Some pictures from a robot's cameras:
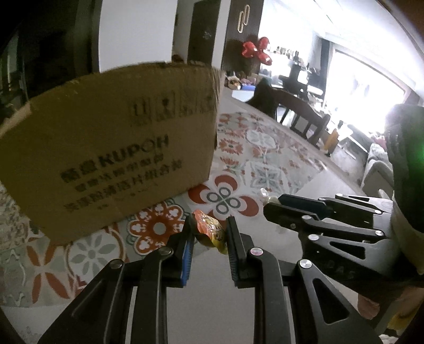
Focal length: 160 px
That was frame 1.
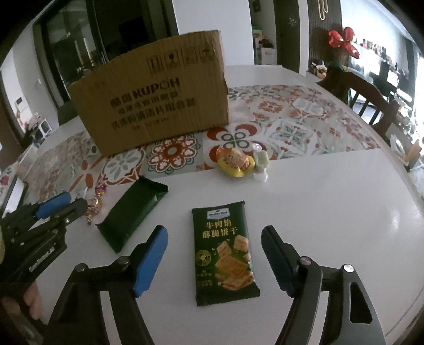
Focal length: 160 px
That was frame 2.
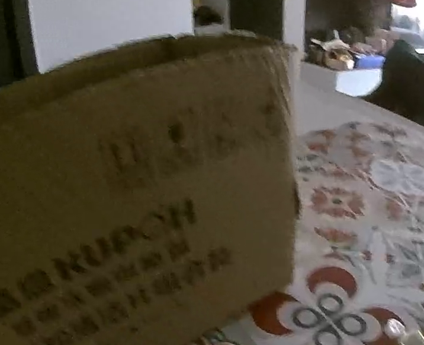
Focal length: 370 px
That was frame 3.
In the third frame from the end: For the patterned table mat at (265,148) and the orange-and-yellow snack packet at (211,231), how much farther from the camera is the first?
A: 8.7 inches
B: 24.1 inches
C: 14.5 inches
A
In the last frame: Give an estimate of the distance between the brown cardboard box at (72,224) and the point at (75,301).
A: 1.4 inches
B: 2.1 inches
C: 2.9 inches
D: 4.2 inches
A
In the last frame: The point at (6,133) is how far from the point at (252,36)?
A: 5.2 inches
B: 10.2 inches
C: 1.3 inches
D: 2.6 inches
A
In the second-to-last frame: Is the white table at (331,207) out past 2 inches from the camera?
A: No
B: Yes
B
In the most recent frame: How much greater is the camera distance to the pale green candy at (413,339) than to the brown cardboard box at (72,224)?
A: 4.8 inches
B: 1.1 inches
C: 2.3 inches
B
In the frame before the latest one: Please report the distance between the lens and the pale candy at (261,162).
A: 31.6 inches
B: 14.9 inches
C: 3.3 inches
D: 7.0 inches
D
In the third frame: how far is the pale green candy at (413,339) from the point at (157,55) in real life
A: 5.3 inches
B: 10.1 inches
B
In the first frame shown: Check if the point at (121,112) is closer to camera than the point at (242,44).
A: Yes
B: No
A
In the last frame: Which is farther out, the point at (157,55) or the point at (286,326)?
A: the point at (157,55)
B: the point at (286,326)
A
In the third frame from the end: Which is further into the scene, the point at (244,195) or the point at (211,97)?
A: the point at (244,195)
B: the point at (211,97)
A
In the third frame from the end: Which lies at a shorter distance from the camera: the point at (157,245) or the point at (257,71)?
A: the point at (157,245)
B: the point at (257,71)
A
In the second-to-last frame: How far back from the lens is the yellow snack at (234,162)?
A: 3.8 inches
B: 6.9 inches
B
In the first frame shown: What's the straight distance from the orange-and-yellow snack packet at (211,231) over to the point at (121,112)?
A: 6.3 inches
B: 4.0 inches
B
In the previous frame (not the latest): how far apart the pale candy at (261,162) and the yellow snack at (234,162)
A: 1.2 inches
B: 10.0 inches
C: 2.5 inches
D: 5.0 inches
A
